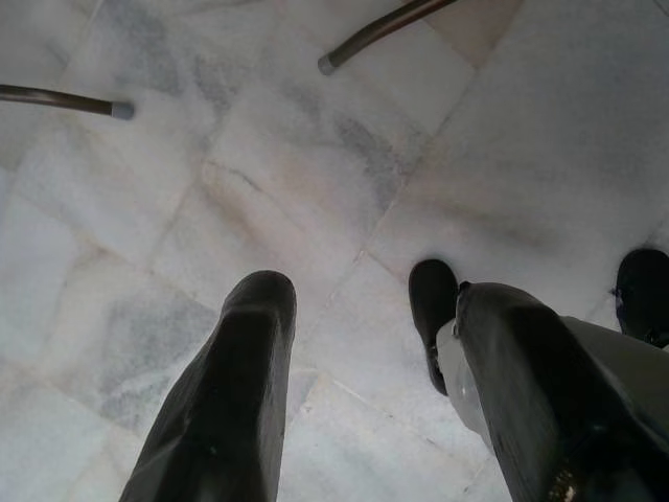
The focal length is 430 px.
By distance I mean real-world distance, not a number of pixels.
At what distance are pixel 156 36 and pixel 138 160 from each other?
19.5 cm

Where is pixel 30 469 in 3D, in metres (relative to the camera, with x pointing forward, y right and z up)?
(0.732, -0.530, -0.377)

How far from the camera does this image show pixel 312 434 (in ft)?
2.188

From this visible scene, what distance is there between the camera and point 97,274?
697mm

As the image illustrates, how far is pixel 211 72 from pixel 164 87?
0.080m

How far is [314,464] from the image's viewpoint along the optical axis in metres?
0.670

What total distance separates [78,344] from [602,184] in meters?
0.851

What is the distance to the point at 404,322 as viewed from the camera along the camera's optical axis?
64.1cm

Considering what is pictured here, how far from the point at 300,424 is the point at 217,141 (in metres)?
0.459

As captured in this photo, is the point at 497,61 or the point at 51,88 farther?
the point at 51,88

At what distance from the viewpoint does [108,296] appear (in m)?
0.697

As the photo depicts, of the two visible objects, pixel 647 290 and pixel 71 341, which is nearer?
pixel 647 290

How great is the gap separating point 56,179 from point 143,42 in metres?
0.264

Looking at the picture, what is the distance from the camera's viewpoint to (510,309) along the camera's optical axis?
8.0cm

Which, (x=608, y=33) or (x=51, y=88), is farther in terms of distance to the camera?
(x=51, y=88)

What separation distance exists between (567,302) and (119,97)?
2.465 ft

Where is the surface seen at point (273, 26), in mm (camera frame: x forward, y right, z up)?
(638, -98, 335)

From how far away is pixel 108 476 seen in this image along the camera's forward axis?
2.345 feet

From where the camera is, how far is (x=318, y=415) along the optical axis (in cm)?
66.4

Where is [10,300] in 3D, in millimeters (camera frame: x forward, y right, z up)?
(719, -555, -86)

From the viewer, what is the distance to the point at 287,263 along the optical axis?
25.85 inches
